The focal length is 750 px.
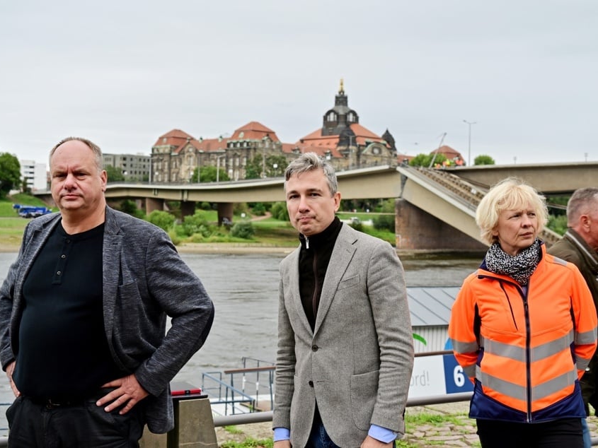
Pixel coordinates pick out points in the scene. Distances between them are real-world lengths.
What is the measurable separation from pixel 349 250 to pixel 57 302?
3.65 ft

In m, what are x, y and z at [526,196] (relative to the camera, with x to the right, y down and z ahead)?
(0.98, -0.12, 3.24)

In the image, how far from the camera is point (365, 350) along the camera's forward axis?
284 centimetres

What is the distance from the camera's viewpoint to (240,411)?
1101 cm

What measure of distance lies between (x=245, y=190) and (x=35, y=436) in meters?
57.7

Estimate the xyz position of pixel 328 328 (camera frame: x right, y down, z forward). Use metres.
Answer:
(0.11, 0.40, 2.87)

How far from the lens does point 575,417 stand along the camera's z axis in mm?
3029

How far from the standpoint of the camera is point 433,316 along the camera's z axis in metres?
13.3

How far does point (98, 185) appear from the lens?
2948 mm

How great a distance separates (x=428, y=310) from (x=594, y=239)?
9964 mm

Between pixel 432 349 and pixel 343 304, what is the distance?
10826 mm

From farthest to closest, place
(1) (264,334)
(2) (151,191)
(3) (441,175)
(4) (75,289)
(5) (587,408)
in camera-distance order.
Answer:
(2) (151,191)
(3) (441,175)
(1) (264,334)
(5) (587,408)
(4) (75,289)

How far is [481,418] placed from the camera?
314cm

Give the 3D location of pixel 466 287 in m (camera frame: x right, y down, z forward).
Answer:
(0.72, 0.27, 3.24)

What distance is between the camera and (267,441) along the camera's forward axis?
548 centimetres

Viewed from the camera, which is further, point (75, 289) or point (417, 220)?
point (417, 220)

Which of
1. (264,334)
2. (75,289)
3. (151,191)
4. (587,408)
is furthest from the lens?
(151,191)

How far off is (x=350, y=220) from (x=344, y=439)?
6527 centimetres

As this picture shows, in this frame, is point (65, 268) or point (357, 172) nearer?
point (65, 268)

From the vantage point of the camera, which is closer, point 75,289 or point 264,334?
point 75,289

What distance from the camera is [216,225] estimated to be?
70.9 m

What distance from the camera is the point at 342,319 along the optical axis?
9.37 ft

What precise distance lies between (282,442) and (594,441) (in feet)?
7.44
